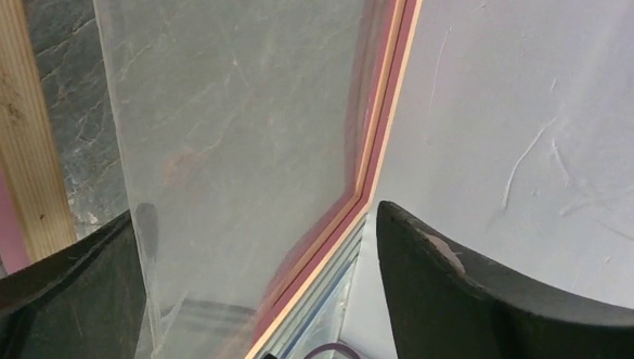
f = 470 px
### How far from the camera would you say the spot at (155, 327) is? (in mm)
241

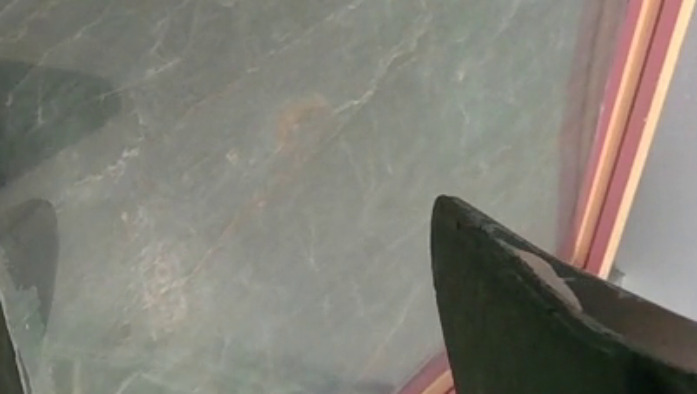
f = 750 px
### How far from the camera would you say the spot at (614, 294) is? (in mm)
103

